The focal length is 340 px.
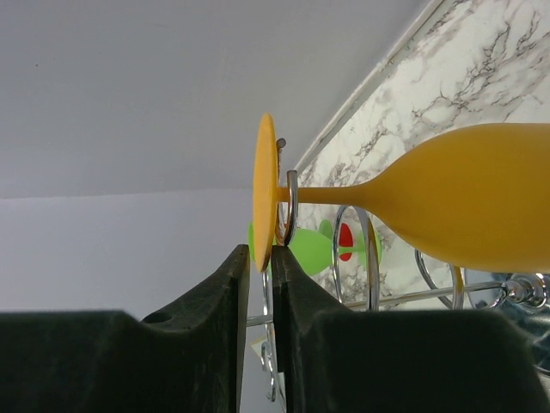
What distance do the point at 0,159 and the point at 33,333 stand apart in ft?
2.907

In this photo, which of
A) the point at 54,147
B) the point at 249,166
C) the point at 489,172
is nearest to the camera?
the point at 489,172

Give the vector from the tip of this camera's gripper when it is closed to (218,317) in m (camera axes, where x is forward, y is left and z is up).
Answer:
(-0.077, 0.006, -0.005)

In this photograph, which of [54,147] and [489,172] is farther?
[54,147]

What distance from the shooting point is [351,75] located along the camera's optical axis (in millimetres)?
564

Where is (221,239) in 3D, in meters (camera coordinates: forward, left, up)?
(1.031, 0.168, -0.096)

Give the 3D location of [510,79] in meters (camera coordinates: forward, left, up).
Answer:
(0.314, -0.220, 0.121)

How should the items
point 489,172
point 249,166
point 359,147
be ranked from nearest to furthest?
point 489,172
point 359,147
point 249,166

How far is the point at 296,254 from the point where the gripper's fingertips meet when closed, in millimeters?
354

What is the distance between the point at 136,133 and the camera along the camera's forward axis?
677mm

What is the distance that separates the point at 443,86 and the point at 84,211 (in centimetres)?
94.9

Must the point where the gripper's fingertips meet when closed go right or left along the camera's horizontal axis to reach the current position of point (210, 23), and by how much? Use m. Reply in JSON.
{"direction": "left", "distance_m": 0.077}

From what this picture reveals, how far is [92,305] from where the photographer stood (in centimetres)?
90.3

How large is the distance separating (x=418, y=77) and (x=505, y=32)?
12.4cm

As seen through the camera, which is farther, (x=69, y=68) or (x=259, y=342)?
(x=259, y=342)

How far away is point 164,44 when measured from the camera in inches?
17.83

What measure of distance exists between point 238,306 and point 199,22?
1.422 ft

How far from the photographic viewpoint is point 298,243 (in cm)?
50.6

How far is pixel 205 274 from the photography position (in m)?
0.994

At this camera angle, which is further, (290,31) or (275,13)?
(290,31)

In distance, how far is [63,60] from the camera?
461mm

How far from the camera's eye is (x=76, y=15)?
394 mm

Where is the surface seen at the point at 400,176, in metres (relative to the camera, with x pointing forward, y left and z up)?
(0.156, -0.057, 0.014)

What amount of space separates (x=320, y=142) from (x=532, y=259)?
2.080ft

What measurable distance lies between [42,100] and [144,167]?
316mm

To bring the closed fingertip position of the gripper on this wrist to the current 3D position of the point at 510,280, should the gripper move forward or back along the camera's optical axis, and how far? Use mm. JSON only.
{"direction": "forward", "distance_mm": 140}

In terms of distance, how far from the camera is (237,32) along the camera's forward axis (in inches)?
17.61
